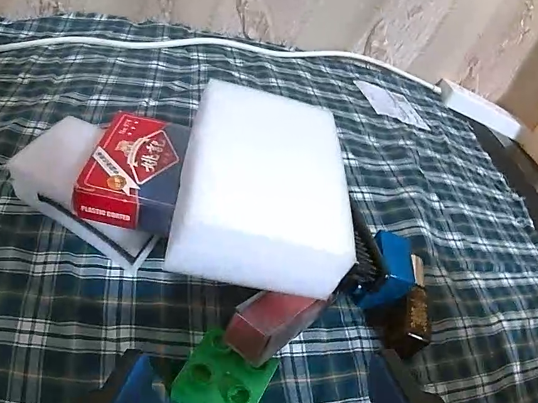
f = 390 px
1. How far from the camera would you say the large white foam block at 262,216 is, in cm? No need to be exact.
Somewhere near 12 centimetres.
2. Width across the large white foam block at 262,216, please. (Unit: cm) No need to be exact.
6 centimetres wide.
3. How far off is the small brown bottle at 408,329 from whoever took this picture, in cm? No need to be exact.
Depth: 18 centimetres.
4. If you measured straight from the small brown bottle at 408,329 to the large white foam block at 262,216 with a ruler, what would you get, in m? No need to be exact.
About 0.11 metres apart.
